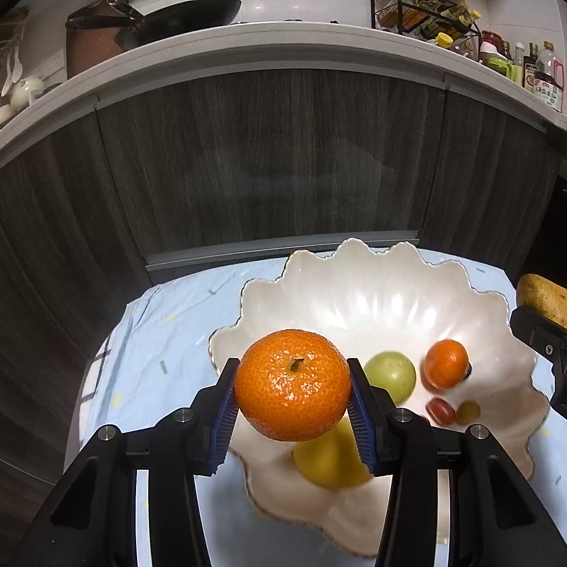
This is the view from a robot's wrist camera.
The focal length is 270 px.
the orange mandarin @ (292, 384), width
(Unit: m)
0.043 metres
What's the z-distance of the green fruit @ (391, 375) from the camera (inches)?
7.4 inches
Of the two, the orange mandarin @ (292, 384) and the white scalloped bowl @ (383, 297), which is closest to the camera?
The orange mandarin
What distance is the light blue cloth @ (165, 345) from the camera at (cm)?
26.3 centimetres
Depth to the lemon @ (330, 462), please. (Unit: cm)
13.9 centimetres
